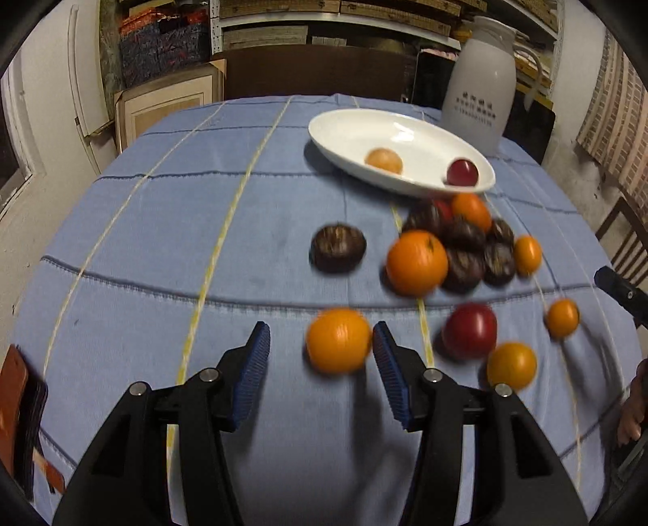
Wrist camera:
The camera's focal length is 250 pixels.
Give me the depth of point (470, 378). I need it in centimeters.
13.3 centimeters.

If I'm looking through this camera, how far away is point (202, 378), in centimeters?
Roughly 7.1 centimeters from the viewpoint.

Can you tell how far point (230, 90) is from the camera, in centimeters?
Approximately 88.2 centimeters.

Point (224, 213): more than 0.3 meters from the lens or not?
no

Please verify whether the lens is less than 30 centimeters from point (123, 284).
yes

